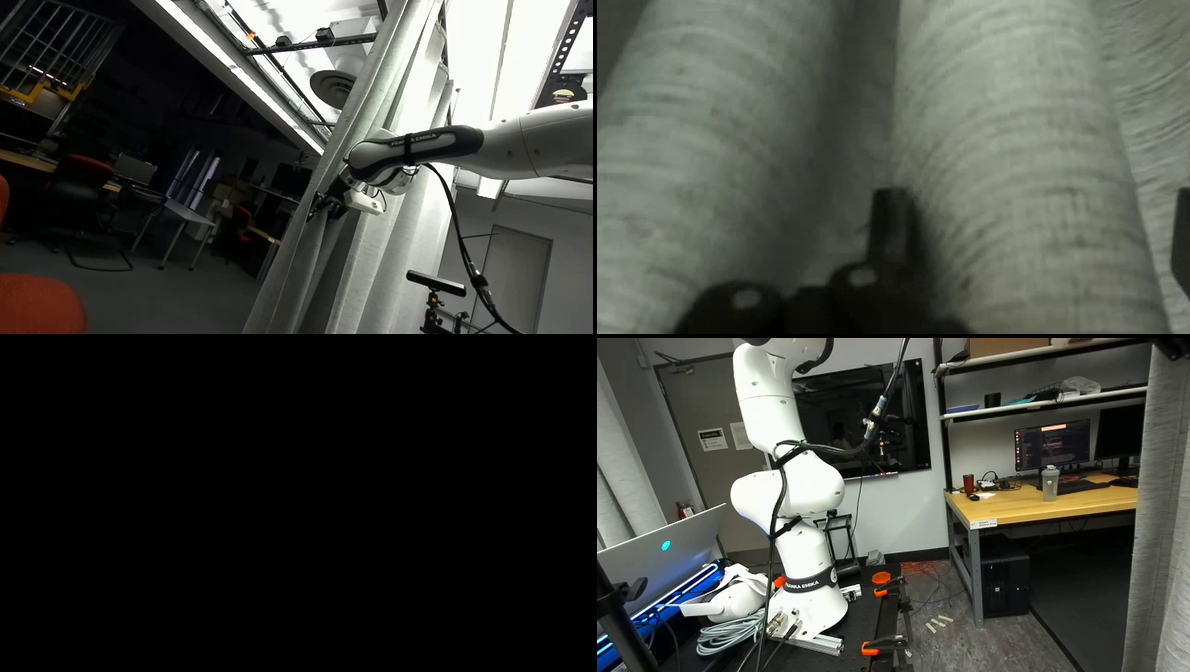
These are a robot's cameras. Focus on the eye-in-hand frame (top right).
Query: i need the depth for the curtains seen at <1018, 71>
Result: 160 mm
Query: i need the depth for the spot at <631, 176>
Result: 140 mm
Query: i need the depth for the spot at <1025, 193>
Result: 144 mm
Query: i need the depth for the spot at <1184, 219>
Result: 160 mm
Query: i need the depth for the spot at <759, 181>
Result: 152 mm
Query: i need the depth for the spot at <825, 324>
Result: 120 mm
